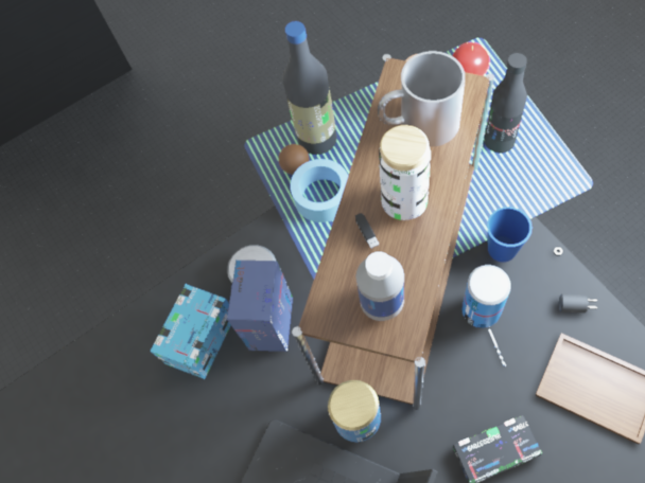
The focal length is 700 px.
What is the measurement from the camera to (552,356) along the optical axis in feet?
3.639

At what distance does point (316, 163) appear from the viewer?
1268 mm

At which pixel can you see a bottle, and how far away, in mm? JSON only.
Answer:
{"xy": [507, 107], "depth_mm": 1166}

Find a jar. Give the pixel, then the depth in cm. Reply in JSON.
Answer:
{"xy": [404, 172], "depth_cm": 84.3}

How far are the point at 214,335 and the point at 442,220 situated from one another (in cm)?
43.4

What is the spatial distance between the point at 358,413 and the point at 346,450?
4.29 inches

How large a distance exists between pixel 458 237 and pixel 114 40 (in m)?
1.538

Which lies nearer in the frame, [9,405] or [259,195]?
[9,405]

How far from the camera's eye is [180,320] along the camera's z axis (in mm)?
1135

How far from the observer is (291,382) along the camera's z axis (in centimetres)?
115.1

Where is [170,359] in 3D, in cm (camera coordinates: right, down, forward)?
(-23.9, 18.6, 111.9)

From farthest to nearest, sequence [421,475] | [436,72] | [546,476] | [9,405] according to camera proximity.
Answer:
1. [9,405]
2. [546,476]
3. [436,72]
4. [421,475]

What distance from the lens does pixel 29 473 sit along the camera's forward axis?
1.137 metres

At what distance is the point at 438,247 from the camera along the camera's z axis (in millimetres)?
935

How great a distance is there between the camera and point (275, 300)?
1.063m

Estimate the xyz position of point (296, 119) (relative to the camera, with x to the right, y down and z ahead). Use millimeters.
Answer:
(-46, -217, 1244)

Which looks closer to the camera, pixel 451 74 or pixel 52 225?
pixel 451 74

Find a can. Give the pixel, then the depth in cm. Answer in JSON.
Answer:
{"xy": [485, 296], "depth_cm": 105.0}

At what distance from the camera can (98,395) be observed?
1179 mm

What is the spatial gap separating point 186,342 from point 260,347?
12.2 centimetres
